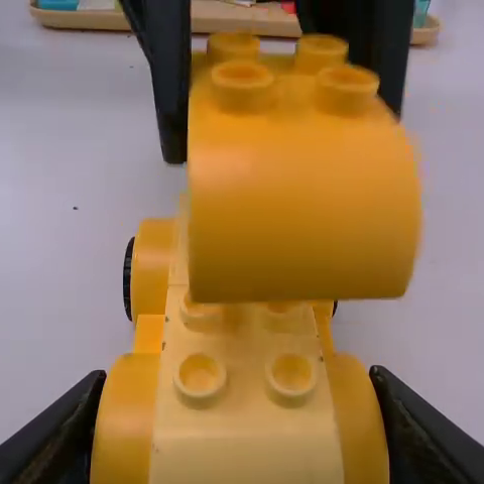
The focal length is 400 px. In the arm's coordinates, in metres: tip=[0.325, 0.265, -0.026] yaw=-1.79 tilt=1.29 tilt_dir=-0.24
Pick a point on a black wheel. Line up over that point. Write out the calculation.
Black wheel: pixel (131, 242)
Spot straight below the gripper: (240, 391)
Gap right in the image ≈ -0.032 m
Gap up in the image ≈ 0.038 m
Image right, in the arm's axes = (cos(yaw), sin(yaw)) = (cos(-1.79), sin(-1.79)) = (-0.217, -0.976)
Image up, in the arm's axes = (-sin(yaw), cos(yaw)) = (0.976, -0.217)
Move = gap right * image right + gap up * image up = -0.032 * (-0.217, -0.976) + 0.038 * (0.976, -0.217) = (0.044, 0.023) m
Goal = tip + move = (0.325, 0.265) + (0.044, 0.023) = (0.369, 0.288) m
Distance to move = sqrt(0.044^2 + 0.023^2) = 0.050 m
Lined up already (within 0.02 m)? 0.050 >= 0.02, so no
